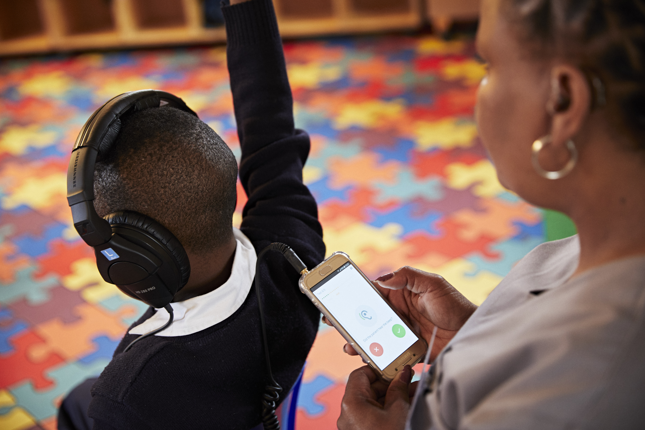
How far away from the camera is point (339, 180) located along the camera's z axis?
279 centimetres

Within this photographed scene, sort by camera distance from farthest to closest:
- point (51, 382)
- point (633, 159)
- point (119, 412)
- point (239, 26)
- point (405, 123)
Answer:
1. point (405, 123)
2. point (51, 382)
3. point (239, 26)
4. point (119, 412)
5. point (633, 159)

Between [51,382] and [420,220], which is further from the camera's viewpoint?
[420,220]

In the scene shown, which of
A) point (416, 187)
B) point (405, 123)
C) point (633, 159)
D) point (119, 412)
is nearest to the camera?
point (633, 159)

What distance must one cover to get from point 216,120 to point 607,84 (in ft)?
10.5

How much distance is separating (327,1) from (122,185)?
459cm

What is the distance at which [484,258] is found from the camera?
2121 mm

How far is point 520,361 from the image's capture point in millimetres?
528

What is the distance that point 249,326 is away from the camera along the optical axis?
0.87 meters

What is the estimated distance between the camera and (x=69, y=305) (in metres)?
2.13

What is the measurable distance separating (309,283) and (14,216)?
238 cm

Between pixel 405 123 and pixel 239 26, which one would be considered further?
pixel 405 123

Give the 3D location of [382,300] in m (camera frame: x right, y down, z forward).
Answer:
(0.10, 0.14, 0.95)

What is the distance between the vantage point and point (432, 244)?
225 centimetres

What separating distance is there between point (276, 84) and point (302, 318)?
45 centimetres

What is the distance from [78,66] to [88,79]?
47 centimetres

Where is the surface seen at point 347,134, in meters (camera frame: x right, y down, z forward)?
(0.14, -0.46, 3.21)

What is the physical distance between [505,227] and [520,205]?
0.59ft

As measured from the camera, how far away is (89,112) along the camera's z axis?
12.6 ft

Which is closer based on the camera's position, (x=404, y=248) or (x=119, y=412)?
(x=119, y=412)

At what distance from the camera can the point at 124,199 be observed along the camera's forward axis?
2.65 feet

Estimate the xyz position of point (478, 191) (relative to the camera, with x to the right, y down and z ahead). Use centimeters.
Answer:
(71, -11, 254)

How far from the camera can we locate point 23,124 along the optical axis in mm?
3775
